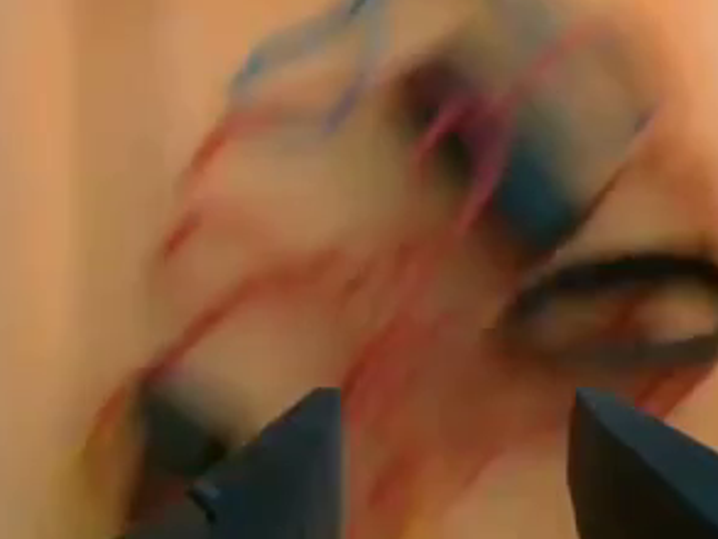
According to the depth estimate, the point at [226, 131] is 0.19 m from the camera.
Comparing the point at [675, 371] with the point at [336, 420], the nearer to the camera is the point at [336, 420].
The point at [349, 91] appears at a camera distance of 0.20 m.
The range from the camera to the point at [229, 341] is 0.18 m.
